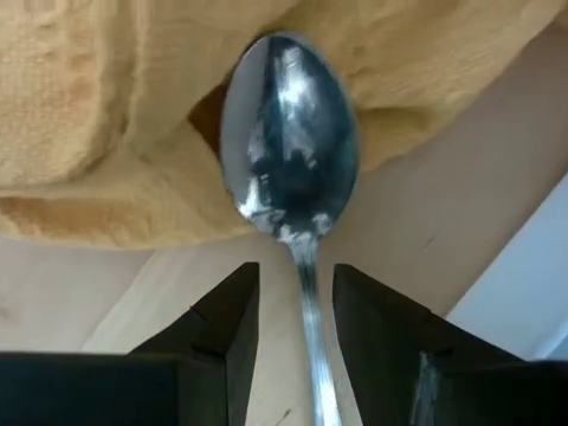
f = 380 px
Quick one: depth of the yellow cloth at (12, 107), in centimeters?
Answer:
7.2
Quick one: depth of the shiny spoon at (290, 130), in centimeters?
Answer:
9.1
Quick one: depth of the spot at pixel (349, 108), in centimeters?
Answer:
9.4
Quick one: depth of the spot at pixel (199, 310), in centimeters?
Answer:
7.4
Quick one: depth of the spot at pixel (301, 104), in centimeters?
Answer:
8.9
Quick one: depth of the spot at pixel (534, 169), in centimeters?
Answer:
12.5
